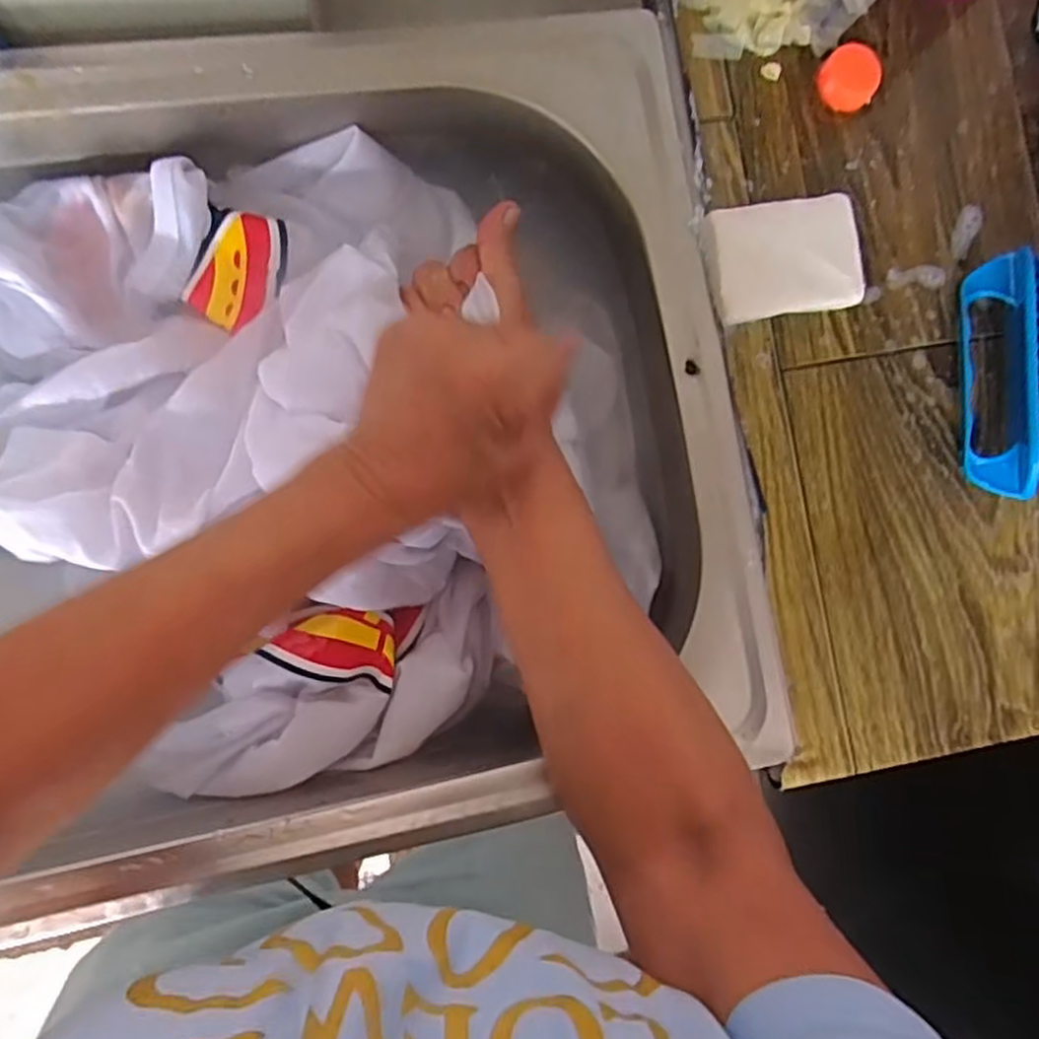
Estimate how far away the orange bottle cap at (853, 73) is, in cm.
40.2
